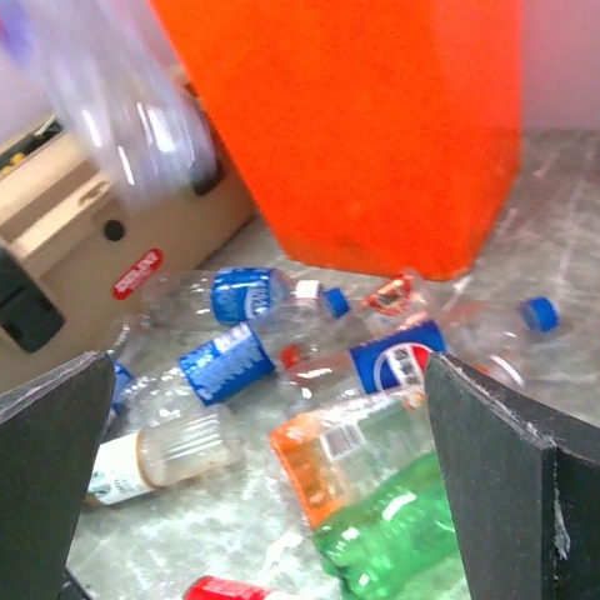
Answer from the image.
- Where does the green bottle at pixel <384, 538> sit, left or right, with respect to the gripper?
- right
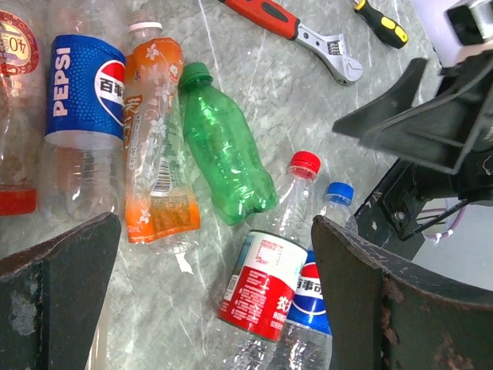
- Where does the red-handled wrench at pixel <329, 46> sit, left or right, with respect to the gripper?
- right
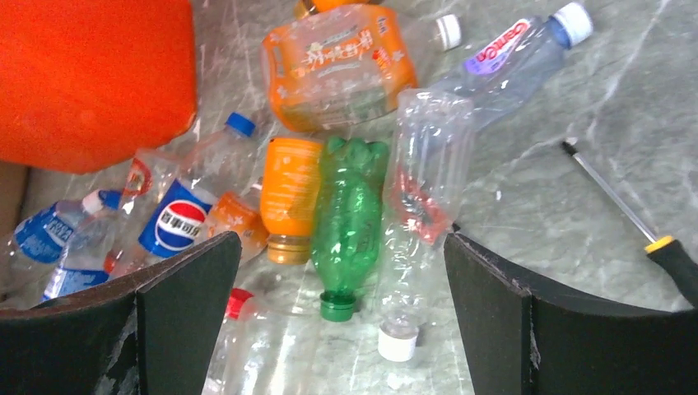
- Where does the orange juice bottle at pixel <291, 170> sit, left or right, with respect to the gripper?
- left
